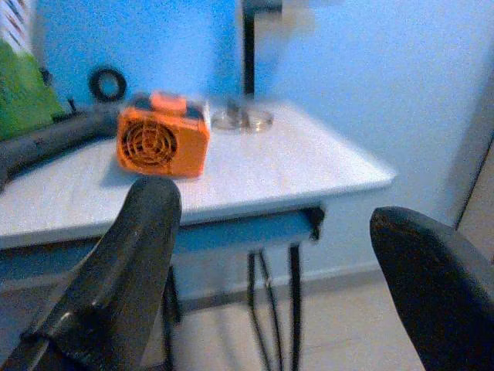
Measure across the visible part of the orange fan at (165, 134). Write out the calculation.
Actual span: about 8.4 cm
Opposite edges: (117, 131), (208, 137)
Apparent span = sqrt((208 - 117)^2 + (137 - 131)^2) = 91 px
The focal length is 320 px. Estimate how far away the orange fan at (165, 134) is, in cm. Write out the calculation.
Depth = focal length * actual span / apparent span = 320 * 8.4 / 91 = 29.5 cm
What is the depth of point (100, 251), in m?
0.064
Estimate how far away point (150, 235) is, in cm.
7.2
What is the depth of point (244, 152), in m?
0.365
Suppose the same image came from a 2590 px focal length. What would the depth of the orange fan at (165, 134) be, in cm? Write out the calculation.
Depth = focal length * actual span / apparent span = 2590 * 8.4 / 91 = 239.1 cm
